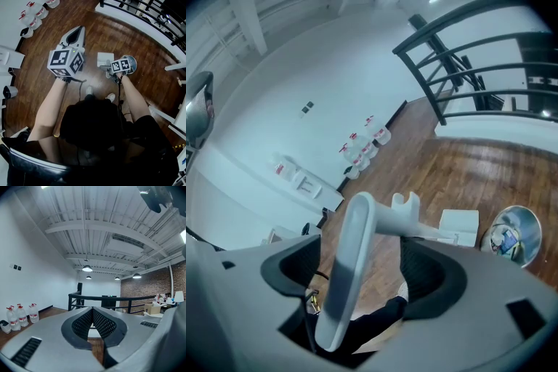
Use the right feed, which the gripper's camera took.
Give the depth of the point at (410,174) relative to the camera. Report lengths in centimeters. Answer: ~113.3 centimeters
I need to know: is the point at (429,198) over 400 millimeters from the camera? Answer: yes
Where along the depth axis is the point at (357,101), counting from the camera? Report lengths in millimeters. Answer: ~1672 millimeters
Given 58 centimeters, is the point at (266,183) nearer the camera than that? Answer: no
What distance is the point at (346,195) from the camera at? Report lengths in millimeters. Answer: ~1837 millimeters
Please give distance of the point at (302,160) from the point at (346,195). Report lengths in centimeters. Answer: ~93.1 centimeters
